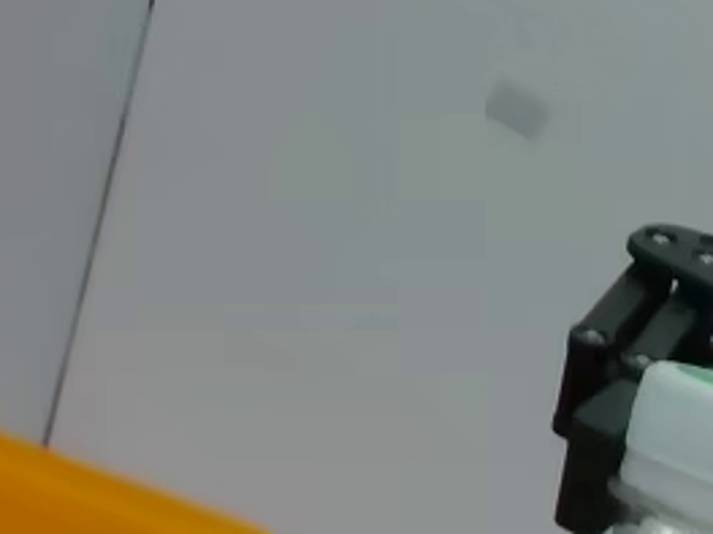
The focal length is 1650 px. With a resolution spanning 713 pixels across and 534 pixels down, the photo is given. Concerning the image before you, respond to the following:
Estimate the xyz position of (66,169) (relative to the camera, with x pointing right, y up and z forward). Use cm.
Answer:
(-14.3, 4.8, 81.4)

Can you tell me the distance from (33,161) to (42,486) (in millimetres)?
298

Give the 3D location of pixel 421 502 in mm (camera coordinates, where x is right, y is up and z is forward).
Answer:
(33, -118, 840)

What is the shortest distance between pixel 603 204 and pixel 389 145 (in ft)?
0.37

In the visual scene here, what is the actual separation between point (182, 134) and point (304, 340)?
12.4cm

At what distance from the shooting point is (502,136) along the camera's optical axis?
32.31 inches

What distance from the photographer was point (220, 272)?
85.5 cm

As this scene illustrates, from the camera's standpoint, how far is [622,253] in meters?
0.81

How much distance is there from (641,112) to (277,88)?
185mm

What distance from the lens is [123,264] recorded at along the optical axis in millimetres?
866

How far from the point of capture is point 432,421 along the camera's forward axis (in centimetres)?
83.7

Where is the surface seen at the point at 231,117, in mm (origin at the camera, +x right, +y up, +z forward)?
(-64, 77, 849)

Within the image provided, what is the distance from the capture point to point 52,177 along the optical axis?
804 millimetres

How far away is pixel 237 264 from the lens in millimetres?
853

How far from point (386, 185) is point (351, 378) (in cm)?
10.0

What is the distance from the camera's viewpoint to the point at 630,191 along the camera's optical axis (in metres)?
0.81

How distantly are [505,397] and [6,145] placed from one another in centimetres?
27.4

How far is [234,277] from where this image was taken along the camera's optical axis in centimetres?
85.4
